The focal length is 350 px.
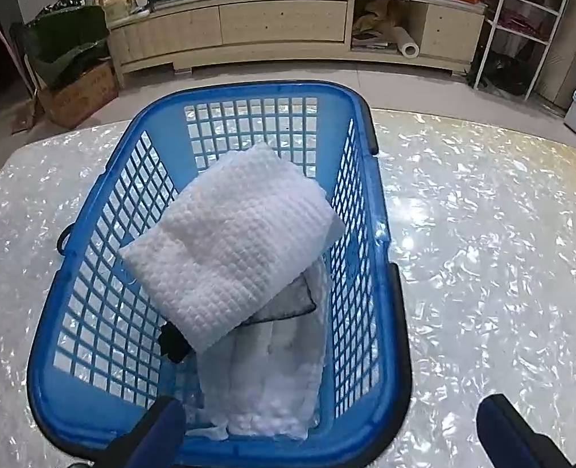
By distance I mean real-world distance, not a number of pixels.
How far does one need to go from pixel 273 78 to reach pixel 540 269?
54.02 inches

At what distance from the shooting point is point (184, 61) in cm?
147.9

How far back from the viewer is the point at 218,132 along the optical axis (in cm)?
29.3

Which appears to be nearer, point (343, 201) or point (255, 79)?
point (343, 201)

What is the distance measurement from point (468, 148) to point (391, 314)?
0.37 m

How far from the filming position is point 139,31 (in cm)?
131.8

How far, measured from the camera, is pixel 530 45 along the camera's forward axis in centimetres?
129.8

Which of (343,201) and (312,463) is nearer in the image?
(312,463)

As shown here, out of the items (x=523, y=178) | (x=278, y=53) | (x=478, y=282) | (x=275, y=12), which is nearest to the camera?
(x=478, y=282)

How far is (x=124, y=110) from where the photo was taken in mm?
1393

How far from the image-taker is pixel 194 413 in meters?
0.23

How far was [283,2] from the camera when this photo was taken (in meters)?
1.25

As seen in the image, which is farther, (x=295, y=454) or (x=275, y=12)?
(x=275, y=12)

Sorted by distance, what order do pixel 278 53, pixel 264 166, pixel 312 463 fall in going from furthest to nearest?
1. pixel 278 53
2. pixel 264 166
3. pixel 312 463

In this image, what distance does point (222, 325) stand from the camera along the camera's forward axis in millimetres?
200

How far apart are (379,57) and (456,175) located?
1.30m

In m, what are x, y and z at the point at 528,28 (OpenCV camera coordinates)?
(1.047, -1.041, 1.140)

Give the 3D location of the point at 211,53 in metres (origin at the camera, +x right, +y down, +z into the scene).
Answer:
(-0.372, -0.848, 1.451)

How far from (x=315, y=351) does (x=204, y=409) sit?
9.3cm

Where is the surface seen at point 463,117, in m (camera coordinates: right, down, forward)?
(0.676, -0.498, 1.229)

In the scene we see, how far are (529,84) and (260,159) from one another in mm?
1769

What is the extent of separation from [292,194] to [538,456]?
17.6 cm

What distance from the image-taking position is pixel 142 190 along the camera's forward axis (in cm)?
25.5
